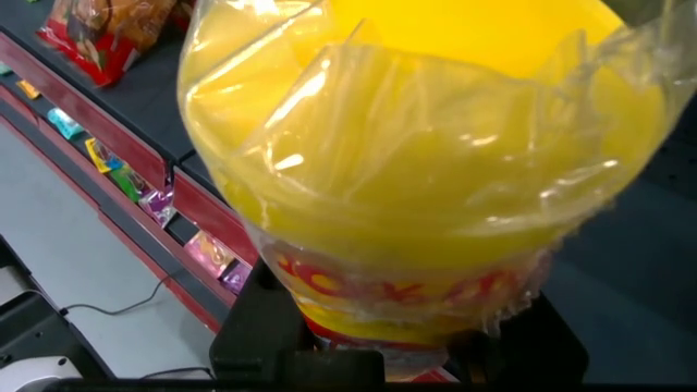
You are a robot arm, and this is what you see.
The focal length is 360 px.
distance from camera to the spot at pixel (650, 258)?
0.303 meters.
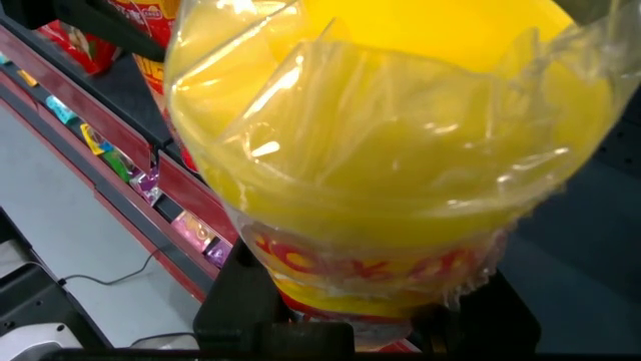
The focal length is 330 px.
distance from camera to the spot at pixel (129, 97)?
0.397 meters.
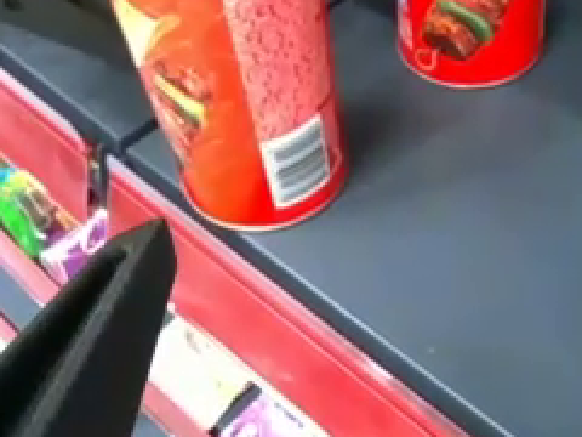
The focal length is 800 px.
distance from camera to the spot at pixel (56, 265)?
0.851 meters.
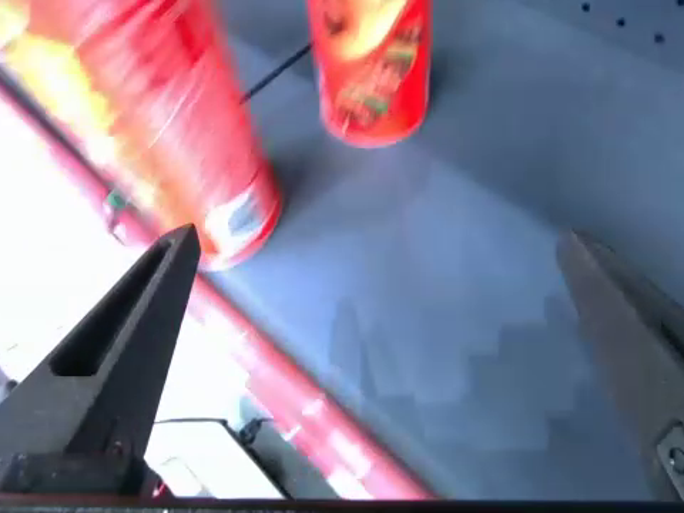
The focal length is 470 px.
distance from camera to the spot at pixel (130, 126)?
0.155 meters.
